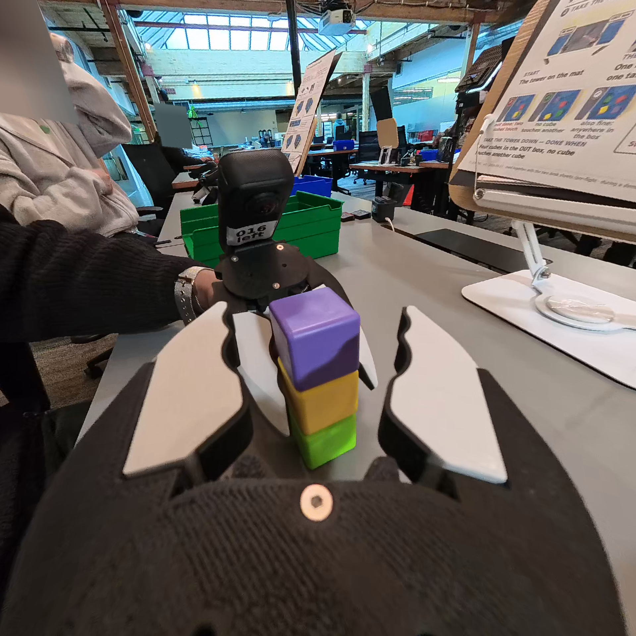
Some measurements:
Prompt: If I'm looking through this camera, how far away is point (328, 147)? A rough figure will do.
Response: 474 cm.

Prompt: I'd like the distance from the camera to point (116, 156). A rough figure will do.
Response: 459 cm.

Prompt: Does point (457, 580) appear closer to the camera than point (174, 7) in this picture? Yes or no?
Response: Yes.

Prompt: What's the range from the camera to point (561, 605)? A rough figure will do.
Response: 4 cm.

